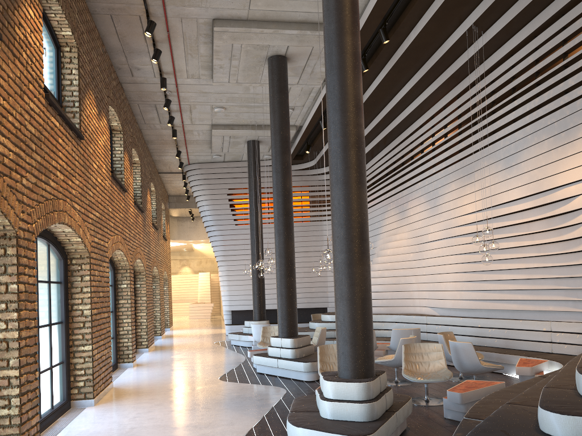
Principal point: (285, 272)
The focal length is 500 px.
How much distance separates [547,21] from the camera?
7.04m

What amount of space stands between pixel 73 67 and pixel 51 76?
17.4 inches

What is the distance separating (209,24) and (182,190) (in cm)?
1415

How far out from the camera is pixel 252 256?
1466 cm

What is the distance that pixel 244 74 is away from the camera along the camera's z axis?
10.2 metres

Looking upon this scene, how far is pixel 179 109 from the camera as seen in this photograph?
12408 millimetres

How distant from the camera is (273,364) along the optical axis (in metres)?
9.19

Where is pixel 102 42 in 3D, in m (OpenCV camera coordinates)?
(-3.25, -4.09, 8.92)

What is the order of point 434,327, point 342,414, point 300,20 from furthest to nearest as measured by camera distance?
point 434,327 → point 300,20 → point 342,414

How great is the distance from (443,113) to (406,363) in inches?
233

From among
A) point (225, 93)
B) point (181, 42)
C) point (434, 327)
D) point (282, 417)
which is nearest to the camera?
point (282, 417)

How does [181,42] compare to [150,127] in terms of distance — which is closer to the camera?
[181,42]

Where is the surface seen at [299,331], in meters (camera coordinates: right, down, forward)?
(0.36, 1.45, 12.19)

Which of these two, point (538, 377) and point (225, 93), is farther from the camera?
point (225, 93)

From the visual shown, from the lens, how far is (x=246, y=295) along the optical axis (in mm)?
17880

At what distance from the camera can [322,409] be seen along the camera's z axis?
15.8ft

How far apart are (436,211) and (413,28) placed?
12.2ft

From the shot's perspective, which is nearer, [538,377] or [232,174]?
[538,377]

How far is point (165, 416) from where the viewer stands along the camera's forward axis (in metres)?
6.57

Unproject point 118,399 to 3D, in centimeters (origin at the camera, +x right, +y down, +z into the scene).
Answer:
(-258, 197, 775)

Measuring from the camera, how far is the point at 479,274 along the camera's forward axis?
940 centimetres

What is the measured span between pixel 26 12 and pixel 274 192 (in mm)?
5099

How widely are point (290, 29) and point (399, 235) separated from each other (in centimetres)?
589
